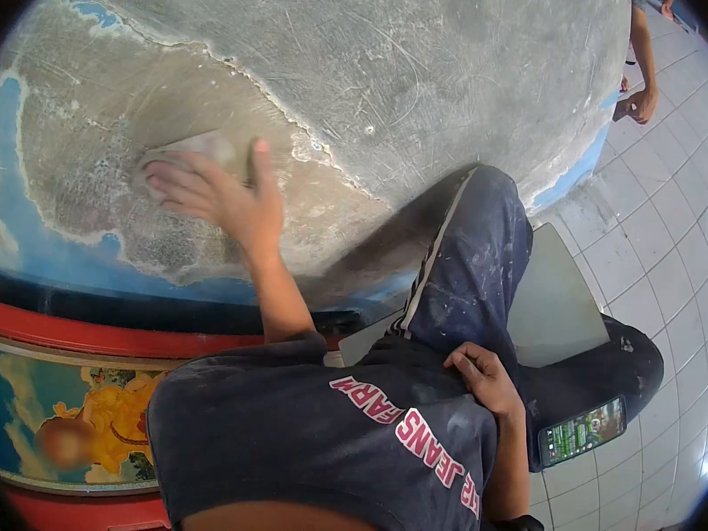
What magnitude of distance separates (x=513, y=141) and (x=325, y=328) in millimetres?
731

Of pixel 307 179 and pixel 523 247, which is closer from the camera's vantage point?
pixel 307 179

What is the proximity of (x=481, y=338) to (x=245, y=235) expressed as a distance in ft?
1.237

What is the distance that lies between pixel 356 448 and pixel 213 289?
43.2cm

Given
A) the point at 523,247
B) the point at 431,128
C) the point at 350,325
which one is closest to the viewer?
the point at 431,128

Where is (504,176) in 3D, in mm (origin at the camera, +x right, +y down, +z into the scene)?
(252, -150, 390)

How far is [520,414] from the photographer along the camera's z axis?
283 mm

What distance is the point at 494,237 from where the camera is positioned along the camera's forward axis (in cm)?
37.9

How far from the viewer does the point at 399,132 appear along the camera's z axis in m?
0.320

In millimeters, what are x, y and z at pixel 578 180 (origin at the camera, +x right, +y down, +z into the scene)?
(774, -295, 665)

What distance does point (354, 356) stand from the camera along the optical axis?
2.145 feet

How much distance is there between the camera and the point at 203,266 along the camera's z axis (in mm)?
421

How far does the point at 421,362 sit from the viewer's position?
0.385 meters

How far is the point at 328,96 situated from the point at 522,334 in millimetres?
516

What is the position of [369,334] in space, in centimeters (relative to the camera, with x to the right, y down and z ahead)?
(3.9, 17.1, 65.8)

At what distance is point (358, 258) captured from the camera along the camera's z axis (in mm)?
637

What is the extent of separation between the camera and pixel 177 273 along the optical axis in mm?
406

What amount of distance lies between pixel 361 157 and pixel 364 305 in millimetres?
765

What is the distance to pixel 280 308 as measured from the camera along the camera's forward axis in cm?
34.3

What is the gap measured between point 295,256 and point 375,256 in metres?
0.225

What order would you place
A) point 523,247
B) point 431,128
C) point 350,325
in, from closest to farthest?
point 431,128, point 523,247, point 350,325

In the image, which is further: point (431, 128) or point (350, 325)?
point (350, 325)

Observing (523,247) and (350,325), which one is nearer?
(523,247)
